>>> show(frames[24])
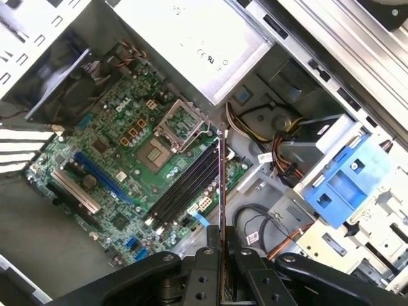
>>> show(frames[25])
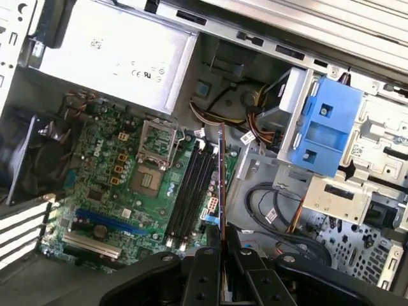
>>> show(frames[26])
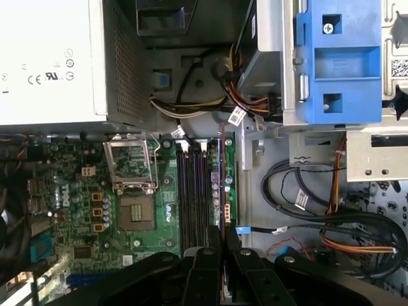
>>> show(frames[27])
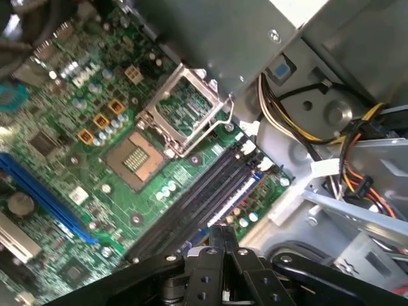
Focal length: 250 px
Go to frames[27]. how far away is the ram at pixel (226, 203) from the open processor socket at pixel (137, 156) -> 8.9 cm
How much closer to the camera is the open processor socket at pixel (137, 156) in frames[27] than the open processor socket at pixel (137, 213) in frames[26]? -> 7.4 cm
